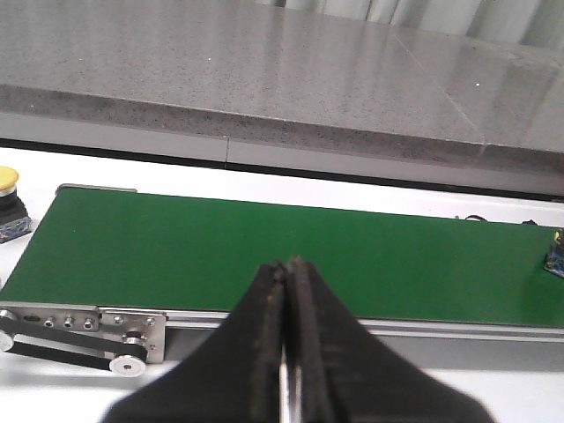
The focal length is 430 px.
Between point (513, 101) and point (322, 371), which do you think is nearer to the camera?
point (322, 371)

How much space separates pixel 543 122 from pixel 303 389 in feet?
2.66

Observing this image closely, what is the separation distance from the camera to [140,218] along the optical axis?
430mm

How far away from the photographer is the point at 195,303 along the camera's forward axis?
14.14 inches

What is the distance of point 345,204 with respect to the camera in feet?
2.03

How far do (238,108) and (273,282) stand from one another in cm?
51.8

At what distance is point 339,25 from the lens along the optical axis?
106.4 centimetres

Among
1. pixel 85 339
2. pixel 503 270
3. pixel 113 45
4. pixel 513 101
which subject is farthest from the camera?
pixel 513 101

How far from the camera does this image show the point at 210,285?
0.38 metres

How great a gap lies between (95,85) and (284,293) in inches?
22.18

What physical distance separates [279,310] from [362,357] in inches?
1.04

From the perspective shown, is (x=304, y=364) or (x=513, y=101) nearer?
(x=304, y=364)

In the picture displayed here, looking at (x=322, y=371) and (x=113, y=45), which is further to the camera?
(x=113, y=45)

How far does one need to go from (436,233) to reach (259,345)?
17.58 inches

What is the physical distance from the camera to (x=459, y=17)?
117.3 cm

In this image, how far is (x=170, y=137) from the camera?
0.61m

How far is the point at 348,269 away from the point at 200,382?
0.37m

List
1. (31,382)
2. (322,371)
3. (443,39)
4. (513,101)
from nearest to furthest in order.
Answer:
1. (322,371)
2. (31,382)
3. (513,101)
4. (443,39)

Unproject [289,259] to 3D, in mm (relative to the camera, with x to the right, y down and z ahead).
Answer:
(6, 65, 417)

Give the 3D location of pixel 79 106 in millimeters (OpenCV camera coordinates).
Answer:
(-265, -112, 569)

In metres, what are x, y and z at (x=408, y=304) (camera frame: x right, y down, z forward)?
(0.114, 0.102, 0.395)

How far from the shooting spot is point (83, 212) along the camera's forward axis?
16.68 inches

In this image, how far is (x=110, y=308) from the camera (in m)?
0.34
